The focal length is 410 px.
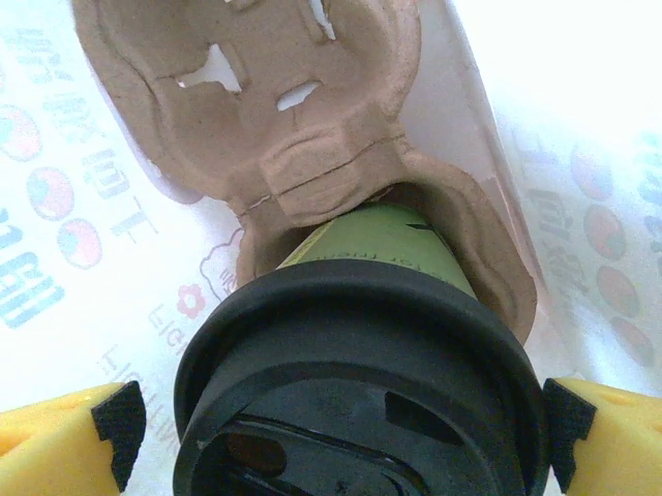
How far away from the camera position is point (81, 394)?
0.084 meters

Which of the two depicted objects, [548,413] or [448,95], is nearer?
[548,413]

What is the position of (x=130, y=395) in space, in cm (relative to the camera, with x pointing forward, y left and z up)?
(8.9, 4.4, -3.2)

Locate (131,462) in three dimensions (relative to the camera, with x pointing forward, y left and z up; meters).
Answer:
(0.090, 0.044, -0.047)

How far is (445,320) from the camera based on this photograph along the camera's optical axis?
0.083m

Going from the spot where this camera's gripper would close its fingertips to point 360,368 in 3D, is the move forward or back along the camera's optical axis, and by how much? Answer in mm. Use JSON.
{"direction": "back", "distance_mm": 22}

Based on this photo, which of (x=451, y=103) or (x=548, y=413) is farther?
(x=451, y=103)

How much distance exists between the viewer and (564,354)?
0.216 m

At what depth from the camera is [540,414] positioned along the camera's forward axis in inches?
3.41

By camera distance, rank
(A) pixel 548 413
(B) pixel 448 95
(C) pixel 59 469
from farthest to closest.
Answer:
(B) pixel 448 95, (A) pixel 548 413, (C) pixel 59 469

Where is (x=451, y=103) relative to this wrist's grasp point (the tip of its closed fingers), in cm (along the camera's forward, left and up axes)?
(8.9, -5.2, 10.1)

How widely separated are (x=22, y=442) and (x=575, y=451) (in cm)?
10.1

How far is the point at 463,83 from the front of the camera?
0.179 meters

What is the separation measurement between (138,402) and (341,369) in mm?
53

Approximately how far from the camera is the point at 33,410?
0.250ft

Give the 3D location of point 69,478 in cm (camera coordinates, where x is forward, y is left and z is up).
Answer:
(7.0, 4.5, -3.9)

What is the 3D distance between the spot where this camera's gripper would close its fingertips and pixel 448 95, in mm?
146

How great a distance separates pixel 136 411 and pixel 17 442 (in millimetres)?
23

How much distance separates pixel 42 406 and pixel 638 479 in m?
0.105

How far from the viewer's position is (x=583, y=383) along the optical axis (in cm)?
8.4

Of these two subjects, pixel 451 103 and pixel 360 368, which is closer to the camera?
pixel 360 368

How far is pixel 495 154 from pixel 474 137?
0.013 metres

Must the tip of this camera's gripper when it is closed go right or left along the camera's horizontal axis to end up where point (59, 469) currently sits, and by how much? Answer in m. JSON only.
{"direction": "left", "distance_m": 0.047}

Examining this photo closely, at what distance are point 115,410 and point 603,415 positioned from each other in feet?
0.307

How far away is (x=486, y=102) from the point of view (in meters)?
0.181

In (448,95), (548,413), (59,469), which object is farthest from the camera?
(448,95)

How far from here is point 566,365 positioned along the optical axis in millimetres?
217
